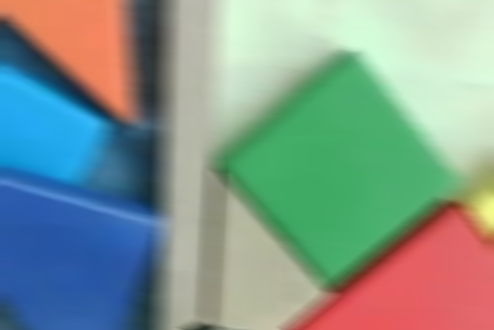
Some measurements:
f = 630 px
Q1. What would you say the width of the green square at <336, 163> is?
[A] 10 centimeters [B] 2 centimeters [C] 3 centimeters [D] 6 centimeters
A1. [C] 3 centimeters

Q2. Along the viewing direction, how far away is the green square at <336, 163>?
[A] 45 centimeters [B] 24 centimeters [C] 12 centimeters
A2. [C] 12 centimeters

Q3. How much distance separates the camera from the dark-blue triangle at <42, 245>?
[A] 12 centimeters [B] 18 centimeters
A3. [A] 12 centimeters

